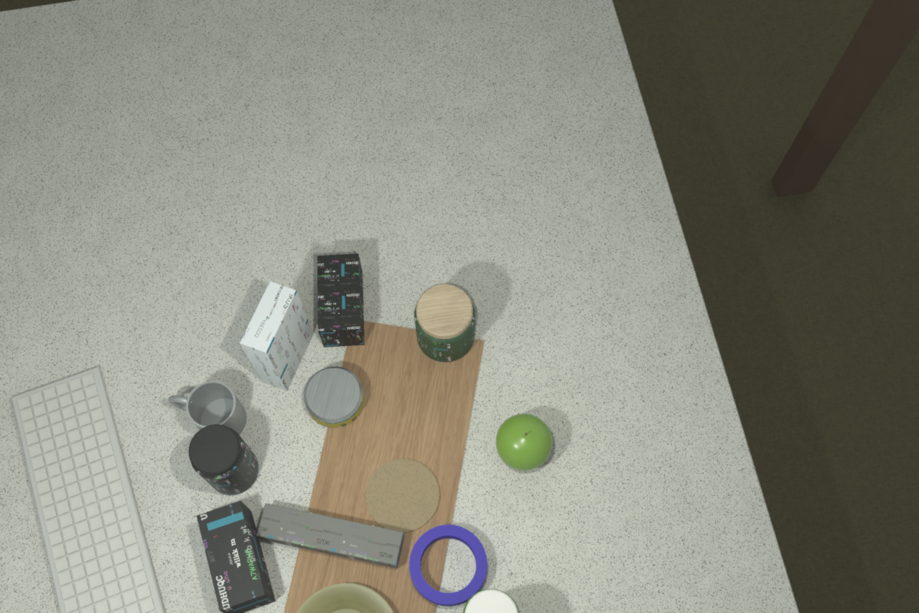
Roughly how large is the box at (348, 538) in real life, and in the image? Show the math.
True size ≈ 19.6 cm
Edge pixels: (261, 520), (400, 550)
Apparent size = √((400 - 261)² + (550 - 520)²) = 142 px
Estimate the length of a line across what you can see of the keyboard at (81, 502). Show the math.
True size ≈ 13.1 cm
Edge pixels: (38, 514), (132, 489)
Apparent size = √((132 - 38)² + (514 - 489)²) = 97 px
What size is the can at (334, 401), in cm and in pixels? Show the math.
True size ≈ 9.0 cm
Edge pixels: (324, 368), (343, 426)
Apparent size = √((343 - 324)² + (426 - 368)²) = 61 px
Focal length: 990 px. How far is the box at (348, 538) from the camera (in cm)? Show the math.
Depth = focal length · true size / apparent size = 990 · 19.6 / 142 = 136.6 cm
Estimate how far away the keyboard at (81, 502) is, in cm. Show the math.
Depth = focal length · true size / apparent size = 990 · 13.1 / 97 = 133.7 cm
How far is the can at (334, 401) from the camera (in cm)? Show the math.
Depth = focal length · true size / apparent size = 990 · 9.0 / 61 = 146.1 cm
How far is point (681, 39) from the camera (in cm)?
265.8
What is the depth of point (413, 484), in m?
1.403
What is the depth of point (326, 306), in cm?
143.7
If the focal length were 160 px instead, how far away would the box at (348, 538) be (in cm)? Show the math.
Depth = focal length · true size / apparent size = 160 · 19.6 / 142 = 22.1 cm
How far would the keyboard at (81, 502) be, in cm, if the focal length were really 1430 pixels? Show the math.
Depth = focal length · true size / apparent size = 1430 · 13.1 / 97 = 193.1 cm
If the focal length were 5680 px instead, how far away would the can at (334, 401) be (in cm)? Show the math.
Depth = focal length · true size / apparent size = 5680 · 9.0 / 61 = 838.0 cm
